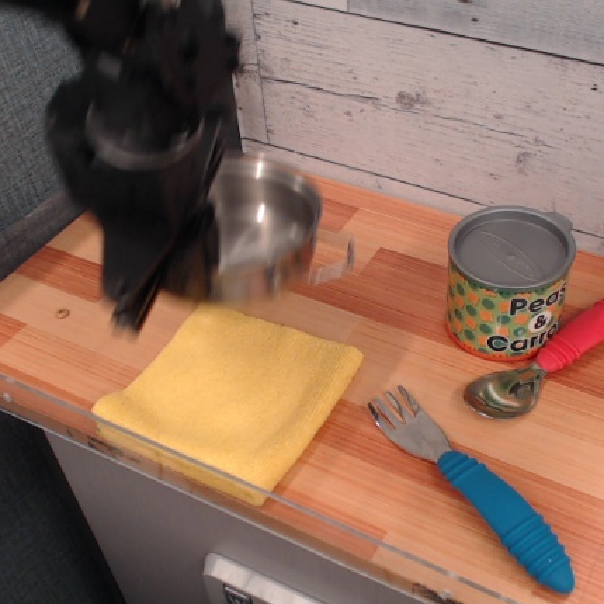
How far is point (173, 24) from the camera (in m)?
0.256
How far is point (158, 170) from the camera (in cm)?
31.2
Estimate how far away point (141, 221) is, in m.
0.340
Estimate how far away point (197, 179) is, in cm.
35.0
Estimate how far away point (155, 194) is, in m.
0.326
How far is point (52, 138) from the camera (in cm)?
31.1
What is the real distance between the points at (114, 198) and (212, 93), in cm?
6.5
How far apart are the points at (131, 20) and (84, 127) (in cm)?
7.4
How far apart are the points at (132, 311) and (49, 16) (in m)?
0.144
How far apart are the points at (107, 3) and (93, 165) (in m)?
0.099
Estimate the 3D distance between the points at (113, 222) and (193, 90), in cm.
7.8
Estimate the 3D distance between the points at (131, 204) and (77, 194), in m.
0.023
